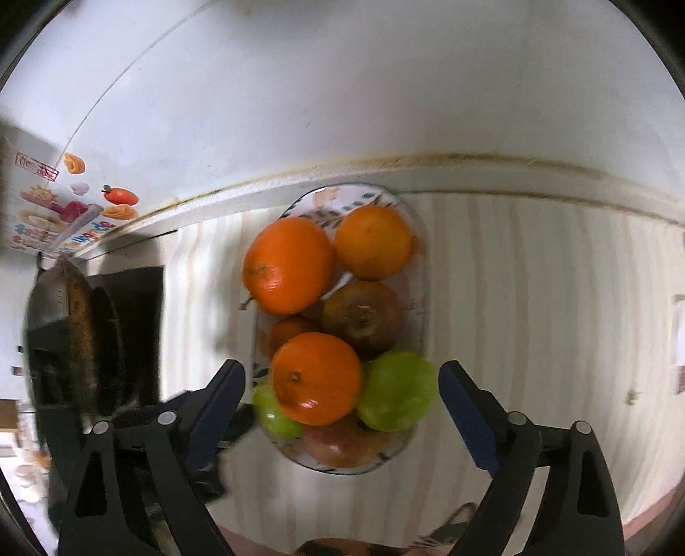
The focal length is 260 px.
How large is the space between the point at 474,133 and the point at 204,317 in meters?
0.354

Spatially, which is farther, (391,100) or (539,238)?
(539,238)

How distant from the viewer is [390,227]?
0.198m

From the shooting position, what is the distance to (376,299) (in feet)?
0.612

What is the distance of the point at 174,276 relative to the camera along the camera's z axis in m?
0.334

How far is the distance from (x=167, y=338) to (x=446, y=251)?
378 mm

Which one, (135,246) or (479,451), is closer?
(479,451)

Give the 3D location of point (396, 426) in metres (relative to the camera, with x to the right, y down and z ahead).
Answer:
(0.039, 0.094, 0.163)

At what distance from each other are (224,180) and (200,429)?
266 millimetres

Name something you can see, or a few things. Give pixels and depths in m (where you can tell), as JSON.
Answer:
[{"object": "pan", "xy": [81, 334]}, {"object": "oval flowered plate", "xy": [342, 197], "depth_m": 0.251}, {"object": "orange", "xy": [317, 378], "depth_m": 0.150}, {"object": "white wall", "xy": [385, 86], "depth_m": 0.135}]

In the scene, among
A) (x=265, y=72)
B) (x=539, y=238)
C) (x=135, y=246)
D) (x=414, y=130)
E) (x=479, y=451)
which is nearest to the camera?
(x=479, y=451)

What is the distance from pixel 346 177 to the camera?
236 mm

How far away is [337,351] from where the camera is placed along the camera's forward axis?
15.8 cm

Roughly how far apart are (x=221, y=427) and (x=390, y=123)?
0.723 feet

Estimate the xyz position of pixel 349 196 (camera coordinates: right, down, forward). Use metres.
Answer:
(0.009, -0.093, 0.249)

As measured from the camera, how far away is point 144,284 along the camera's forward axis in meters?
0.353

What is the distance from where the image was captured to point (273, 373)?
0.536ft

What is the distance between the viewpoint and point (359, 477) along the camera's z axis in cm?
22.2
